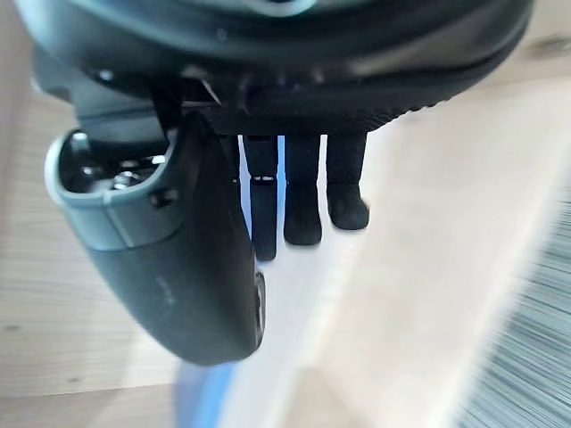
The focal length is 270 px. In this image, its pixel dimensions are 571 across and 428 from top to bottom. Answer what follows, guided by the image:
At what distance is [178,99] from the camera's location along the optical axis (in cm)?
5.3

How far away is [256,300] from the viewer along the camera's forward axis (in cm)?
8.1

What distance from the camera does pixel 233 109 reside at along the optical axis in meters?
0.064

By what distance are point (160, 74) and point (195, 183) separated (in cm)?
1.9

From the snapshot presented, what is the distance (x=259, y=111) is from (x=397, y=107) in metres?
0.032

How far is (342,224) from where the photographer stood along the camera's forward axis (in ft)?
0.412

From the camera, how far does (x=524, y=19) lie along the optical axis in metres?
0.051

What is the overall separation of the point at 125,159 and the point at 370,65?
0.047 m

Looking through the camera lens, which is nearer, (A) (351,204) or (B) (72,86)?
(B) (72,86)

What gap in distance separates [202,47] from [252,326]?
2.66 inches

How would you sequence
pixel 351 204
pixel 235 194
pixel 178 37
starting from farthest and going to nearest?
1. pixel 351 204
2. pixel 235 194
3. pixel 178 37

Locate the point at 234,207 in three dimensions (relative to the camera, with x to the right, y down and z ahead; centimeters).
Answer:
(-1.3, -0.2, 6.4)

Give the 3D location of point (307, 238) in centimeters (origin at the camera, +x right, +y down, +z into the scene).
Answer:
(0.9, 1.1, 13.3)

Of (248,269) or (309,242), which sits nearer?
(248,269)

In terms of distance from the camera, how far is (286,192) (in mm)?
134

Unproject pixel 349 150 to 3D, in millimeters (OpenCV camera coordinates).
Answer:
(25, -29, 115)

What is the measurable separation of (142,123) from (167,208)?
0.015 m

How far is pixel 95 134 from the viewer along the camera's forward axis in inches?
1.80

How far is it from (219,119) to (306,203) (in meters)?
0.069

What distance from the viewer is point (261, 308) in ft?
0.295

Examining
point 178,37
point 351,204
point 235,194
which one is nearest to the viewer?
point 178,37

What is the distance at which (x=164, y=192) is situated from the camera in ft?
0.146

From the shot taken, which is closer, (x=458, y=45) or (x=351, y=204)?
(x=458, y=45)
